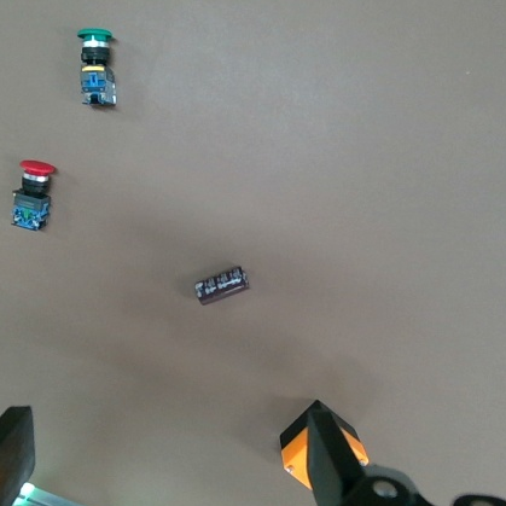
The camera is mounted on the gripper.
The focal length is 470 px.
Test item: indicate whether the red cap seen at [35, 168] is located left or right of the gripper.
I'm going with left.

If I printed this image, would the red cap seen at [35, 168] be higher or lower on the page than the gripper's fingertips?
In the image, the red cap seen at [35, 168] appears higher than the gripper's fingertips.

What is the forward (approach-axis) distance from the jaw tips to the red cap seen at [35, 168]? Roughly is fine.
39 cm along the approach axis.

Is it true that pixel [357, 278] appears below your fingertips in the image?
No.

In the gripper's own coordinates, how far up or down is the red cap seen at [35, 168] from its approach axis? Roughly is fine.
The gripper should go 11 cm up.

